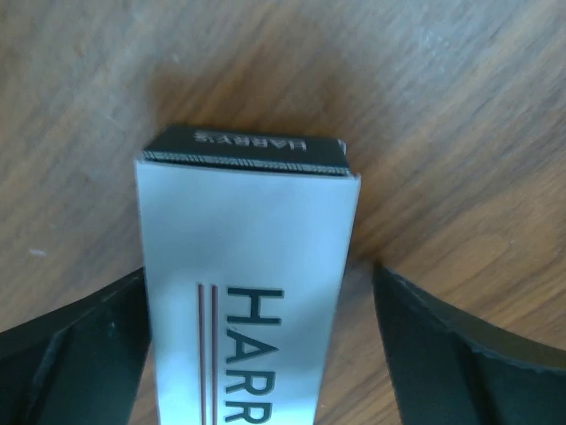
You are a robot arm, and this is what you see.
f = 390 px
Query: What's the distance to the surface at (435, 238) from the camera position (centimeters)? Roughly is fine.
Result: 15cm.
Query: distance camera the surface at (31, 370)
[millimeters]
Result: 73mm.
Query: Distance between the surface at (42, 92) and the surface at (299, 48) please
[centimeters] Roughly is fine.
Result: 8cm.
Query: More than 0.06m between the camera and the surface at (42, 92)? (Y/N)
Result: Y.
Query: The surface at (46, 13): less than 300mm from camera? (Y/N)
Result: Y.
